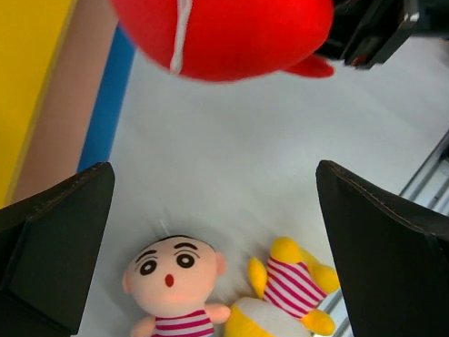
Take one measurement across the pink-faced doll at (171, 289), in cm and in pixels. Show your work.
True span: about 11.5 cm
Edges: (124, 289), (213, 289)
Span in pixels = 213 - 124 = 89 px
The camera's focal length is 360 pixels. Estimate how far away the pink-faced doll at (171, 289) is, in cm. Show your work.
Depth = focal length * true span / span in pixels = 360 * 11.5 / 89 = 46.5 cm
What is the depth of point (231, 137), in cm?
60.4
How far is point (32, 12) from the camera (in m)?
0.349
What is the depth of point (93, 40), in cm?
49.3
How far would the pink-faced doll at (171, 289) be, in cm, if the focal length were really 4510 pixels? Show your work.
Depth = focal length * true span / span in pixels = 4510 * 11.5 / 89 = 582.8 cm
